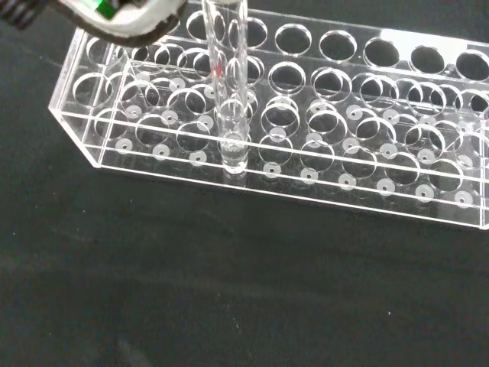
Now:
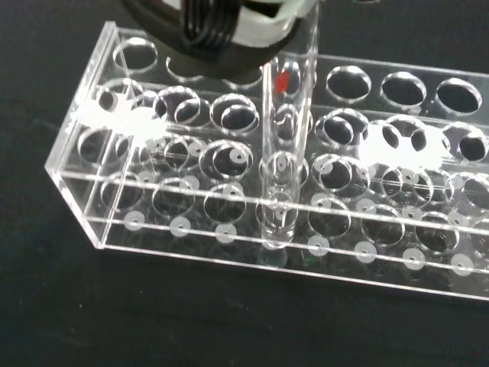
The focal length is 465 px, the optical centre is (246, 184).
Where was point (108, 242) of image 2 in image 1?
[103, 163]
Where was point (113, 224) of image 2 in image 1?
[106, 150]
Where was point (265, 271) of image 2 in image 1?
[229, 188]
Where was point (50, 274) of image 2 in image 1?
[59, 186]
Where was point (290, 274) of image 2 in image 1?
[249, 192]
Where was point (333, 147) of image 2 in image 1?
[279, 93]
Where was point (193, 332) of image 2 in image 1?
[170, 234]
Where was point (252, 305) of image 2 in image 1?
[216, 215]
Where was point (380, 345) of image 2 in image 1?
[313, 246]
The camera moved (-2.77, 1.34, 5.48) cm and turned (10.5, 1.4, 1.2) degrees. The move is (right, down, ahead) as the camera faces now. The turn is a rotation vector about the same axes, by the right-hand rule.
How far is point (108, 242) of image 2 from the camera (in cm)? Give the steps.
Match in image 1: (103, 163)
Lens distortion: small
Corrected for the turn = (103, 163) rotated by (-10.5, -1.4, -1.2) degrees = (90, 252)
Shift in x = 90 - 108 = -18 px
Pixels from centre = 90 - 246 = -156 px
Depth = (focal length * move right - pixels from centre * move ahead) / shift = (465 * (-2.77) - (-156) * 5.48) / (-18) = (-1288.05 - (-854.88)) / (-18) = -433.17 / (-18) = 24.1 cm
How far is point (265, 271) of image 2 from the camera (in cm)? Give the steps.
Match in image 1: (229, 188)
Lens distortion: small
Corrected for the turn = (229, 188) rotated by (-10.5, -1.4, -1.2) degrees = (218, 275)
Shift in x = 218 - 265 = -47 px
Pixels from centre = 218 - 246 = -28 px
Depth = (focal length * move right - pixels from centre * move ahead) / shift = (465 * (-2.77) - (-28) * 5.48) / (-47) = (-1288.05 - (-153.44)) / (-47) = -1134.61 / (-47) = 24.1 cm
